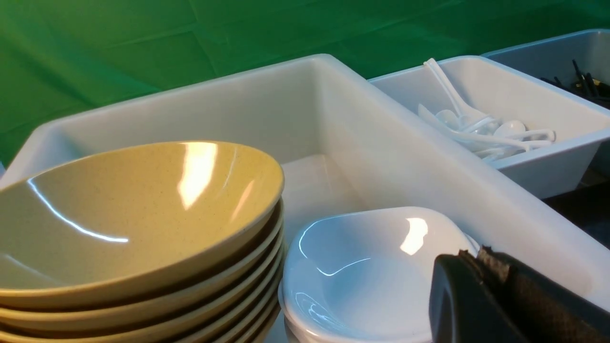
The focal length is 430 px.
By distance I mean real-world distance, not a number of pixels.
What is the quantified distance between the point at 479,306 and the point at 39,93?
2.109 ft

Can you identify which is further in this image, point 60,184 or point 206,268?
point 60,184

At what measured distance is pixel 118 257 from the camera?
36.1 centimetres

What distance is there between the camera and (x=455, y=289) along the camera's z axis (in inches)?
3.80

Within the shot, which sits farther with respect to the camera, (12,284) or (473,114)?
(473,114)

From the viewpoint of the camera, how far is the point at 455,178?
0.337 meters

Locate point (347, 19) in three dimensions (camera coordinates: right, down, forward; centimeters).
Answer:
(5.8, -22.7, 62.2)

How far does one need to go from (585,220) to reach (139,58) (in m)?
0.577

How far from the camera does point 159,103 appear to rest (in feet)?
1.903

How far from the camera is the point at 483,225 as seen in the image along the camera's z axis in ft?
1.030

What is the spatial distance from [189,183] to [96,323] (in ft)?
0.623

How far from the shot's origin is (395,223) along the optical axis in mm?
334

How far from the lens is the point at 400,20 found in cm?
64.1

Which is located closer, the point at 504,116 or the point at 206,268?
the point at 206,268

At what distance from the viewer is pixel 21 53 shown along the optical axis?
0.550 m

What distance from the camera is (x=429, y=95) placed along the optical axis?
26.65 inches

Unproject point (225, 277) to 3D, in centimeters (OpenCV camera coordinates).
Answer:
(-4.7, 5.9, 25.0)

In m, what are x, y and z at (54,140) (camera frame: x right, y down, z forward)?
(-0.318, -0.046, 0.545)

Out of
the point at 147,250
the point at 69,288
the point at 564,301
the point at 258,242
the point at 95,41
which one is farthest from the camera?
the point at 95,41

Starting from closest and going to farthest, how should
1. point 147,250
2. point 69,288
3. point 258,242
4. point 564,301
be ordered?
point 564,301 < point 69,288 < point 258,242 < point 147,250

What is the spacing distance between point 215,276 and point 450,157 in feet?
0.675

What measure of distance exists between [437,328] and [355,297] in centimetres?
19.9

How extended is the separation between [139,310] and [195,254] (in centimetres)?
4.0
